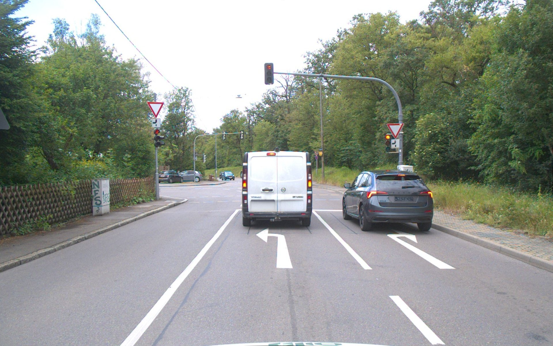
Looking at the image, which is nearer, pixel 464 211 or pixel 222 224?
pixel 222 224

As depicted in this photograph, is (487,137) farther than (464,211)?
Yes

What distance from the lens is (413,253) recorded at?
334 inches

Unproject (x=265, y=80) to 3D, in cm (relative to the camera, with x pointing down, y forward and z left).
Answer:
(-416, 2269, 75)

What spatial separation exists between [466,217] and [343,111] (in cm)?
3631

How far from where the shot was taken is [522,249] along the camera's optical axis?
26.5ft

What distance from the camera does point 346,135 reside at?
160 ft

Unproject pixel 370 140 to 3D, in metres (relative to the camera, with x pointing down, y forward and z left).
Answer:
(-2.44, 39.72, -7.63)

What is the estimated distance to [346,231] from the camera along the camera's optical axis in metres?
11.5

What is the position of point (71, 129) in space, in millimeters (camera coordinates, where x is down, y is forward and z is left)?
(-1118, 13455, 6065)

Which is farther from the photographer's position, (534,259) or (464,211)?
(464,211)

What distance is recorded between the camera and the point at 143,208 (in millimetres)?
17662

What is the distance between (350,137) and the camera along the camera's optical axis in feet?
161

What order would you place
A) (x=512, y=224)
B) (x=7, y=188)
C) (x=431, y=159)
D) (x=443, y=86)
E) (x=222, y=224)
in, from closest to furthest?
(x=7, y=188), (x=512, y=224), (x=222, y=224), (x=431, y=159), (x=443, y=86)

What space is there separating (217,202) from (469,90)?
14.9 meters

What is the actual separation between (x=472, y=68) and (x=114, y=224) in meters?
21.1

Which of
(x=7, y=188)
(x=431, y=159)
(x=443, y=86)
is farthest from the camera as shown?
(x=443, y=86)

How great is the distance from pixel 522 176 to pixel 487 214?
796 centimetres

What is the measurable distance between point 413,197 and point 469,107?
16.5 metres

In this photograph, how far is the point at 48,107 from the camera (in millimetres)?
11535

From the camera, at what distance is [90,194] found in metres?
14.6

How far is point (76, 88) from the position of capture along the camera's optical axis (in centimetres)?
1447

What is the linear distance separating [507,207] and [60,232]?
36.4ft
